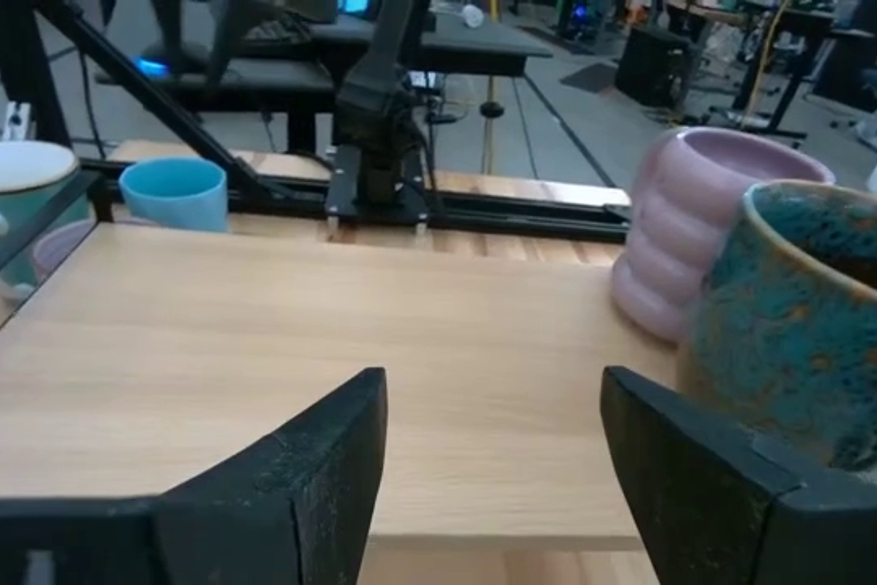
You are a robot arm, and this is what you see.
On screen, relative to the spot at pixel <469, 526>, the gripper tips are higher.
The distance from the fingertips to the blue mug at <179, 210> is 433 mm.
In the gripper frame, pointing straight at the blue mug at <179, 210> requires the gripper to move down.
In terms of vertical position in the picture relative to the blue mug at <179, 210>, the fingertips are further down.
